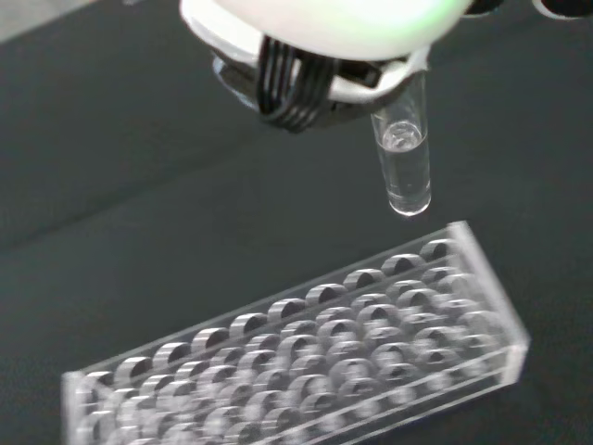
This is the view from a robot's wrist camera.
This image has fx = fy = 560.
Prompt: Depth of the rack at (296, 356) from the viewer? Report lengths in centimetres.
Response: 38.9

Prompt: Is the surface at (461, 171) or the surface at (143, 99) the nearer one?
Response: surface at (461, 171)

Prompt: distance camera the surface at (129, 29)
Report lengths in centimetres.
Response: 64.9

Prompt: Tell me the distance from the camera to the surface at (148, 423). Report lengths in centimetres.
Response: 38.8

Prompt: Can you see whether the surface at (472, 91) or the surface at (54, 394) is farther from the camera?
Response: surface at (472, 91)

